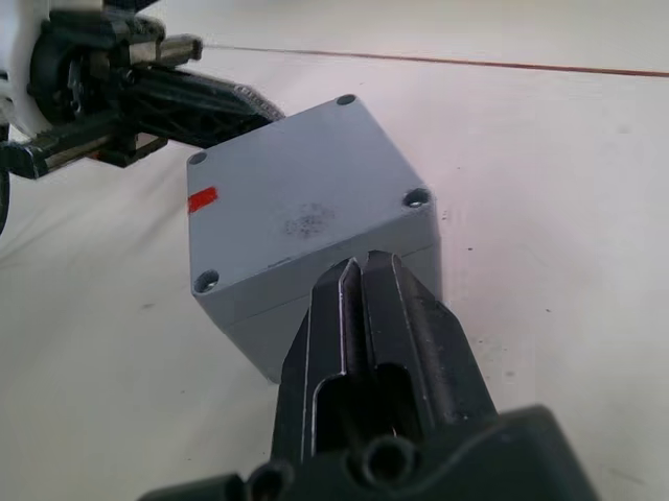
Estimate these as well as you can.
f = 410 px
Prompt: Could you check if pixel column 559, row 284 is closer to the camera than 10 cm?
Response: No

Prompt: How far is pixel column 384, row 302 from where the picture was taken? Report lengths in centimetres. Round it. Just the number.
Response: 8

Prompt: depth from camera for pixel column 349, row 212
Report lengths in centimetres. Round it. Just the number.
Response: 11

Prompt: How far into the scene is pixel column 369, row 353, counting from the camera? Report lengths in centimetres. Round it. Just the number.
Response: 7

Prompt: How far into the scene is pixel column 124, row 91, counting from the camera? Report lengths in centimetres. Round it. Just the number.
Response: 16

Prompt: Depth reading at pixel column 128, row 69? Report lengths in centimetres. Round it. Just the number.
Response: 16

